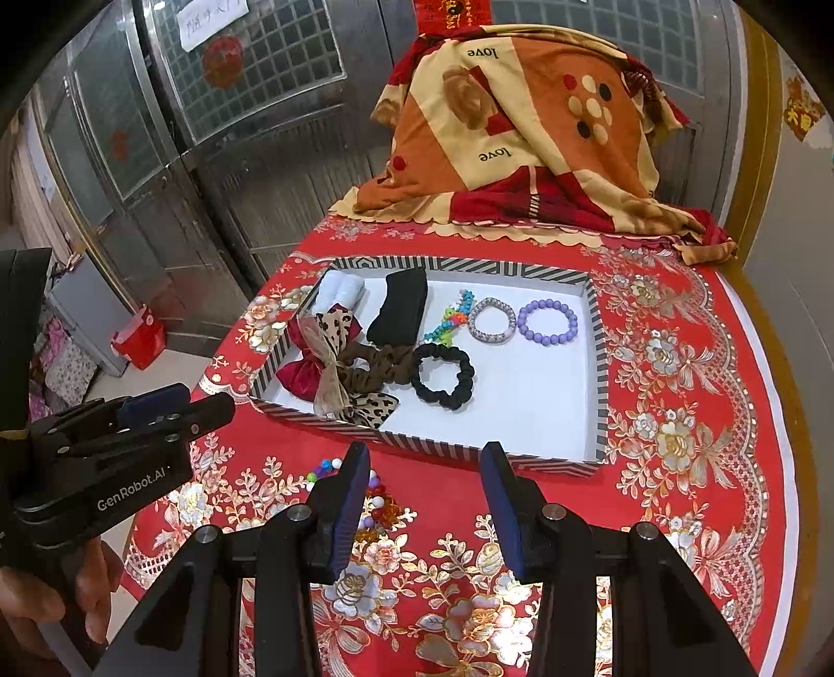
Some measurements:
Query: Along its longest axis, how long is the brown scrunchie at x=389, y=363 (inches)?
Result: About 2.8 in.
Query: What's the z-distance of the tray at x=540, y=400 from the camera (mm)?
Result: About 279 mm.
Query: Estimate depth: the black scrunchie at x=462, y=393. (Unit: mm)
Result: About 284 mm.
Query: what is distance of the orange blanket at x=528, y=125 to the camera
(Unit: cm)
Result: About 41.7 cm.
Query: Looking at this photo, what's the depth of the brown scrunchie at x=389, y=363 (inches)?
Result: About 12.0 in.
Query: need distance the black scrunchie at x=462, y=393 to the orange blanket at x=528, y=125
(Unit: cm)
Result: About 49.0 cm.
